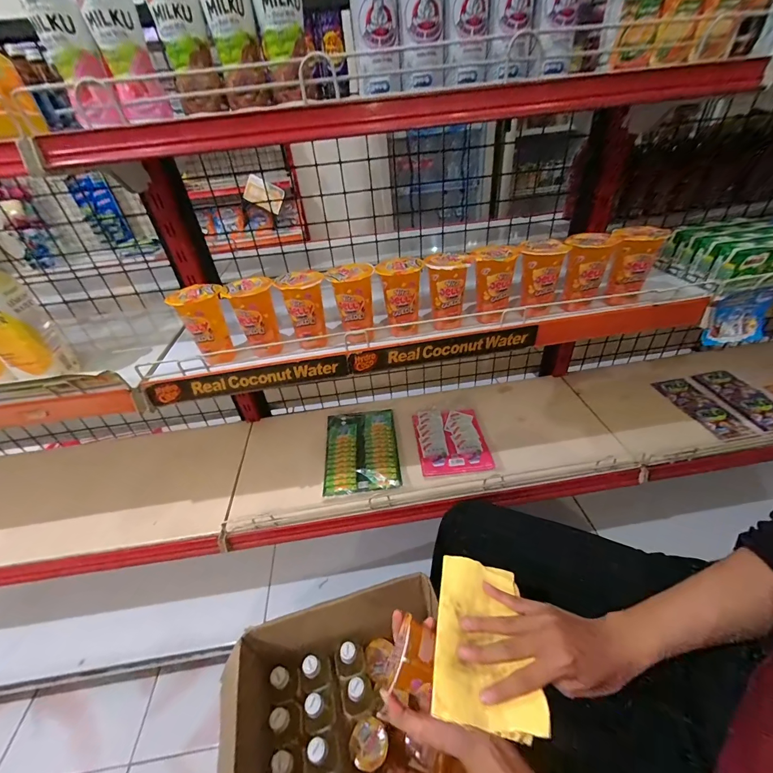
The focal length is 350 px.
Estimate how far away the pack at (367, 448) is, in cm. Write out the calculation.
Opposite edges: (362, 413), (362, 492)
Physical size ≈ 19.1 cm
Apparent size = 492 − 413 = 79 px
Distance from the camera = focal length × physical size ÷ apparent size = 350 × 19.1 ÷ 79 = 84.6 cm
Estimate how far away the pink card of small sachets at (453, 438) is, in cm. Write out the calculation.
Opposite edges: (413, 415), (494, 468)
Physical size ≈ 23.4 cm
Apparent size = √((494 − 413)² + (468 − 415)²) = 97 px
Distance from the camera = focal length × physical size ÷ apparent size = 350 × 23.4 ÷ 97 = 84.4 cm
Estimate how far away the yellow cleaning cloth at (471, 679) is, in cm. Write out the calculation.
Opposite edges: (497, 568), (490, 733)
Physical size ≈ 17.5 cm
Apparent size = √((497 − 490)² + (733 − 568)²) = 165 px
Distance from the camera = focal length × physical size ÷ apparent size = 350 × 17.5 ÷ 165 = 37.1 cm
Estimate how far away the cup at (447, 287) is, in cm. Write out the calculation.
Opposite edges: (446, 253), (456, 327)
Physical size ≈ 11.5 cm
Apparent size = √((456 − 446)² + (327 − 253)²) = 75 px
Distance from the camera = focal length × physical size ÷ apparent size = 350 × 11.5 ÷ 75 = 53.7 cm
